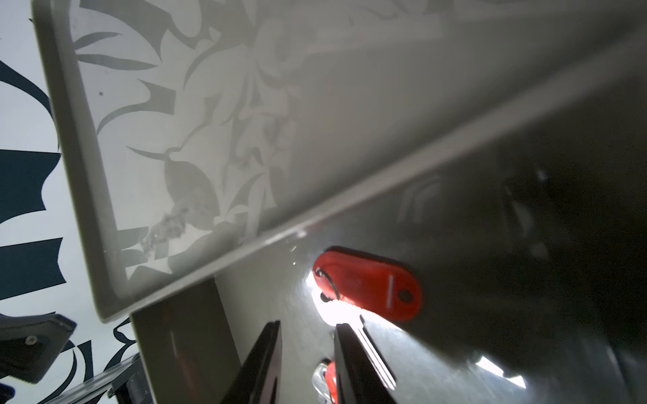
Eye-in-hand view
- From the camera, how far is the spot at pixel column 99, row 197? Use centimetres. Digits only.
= 12.2
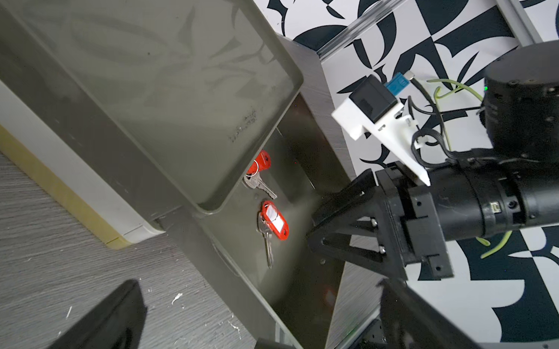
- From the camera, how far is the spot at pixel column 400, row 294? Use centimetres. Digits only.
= 8.9
